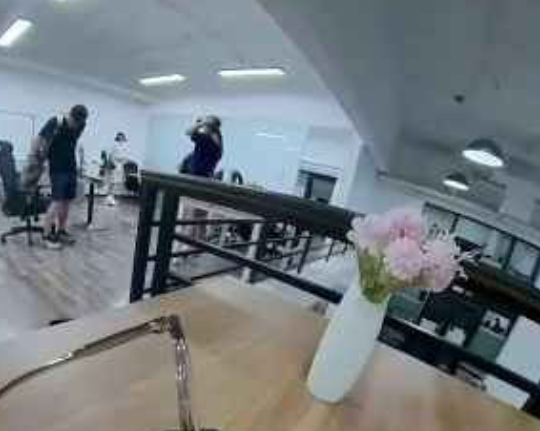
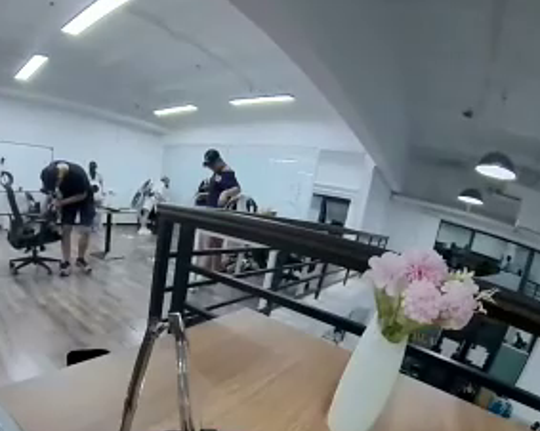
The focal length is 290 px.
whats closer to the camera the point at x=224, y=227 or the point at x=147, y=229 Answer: point at x=224, y=227
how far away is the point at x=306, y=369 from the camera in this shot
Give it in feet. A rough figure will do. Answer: 2
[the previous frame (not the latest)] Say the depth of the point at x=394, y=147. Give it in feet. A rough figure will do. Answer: 19
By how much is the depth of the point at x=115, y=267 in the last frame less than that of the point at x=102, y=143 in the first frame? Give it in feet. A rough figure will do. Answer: 6
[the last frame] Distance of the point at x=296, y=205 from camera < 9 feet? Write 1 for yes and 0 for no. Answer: 0
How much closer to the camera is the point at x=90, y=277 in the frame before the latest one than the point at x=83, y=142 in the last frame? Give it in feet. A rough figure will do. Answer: 9
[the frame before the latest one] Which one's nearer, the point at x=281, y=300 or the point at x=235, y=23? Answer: point at x=281, y=300
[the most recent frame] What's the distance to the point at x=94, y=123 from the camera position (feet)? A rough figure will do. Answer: 17
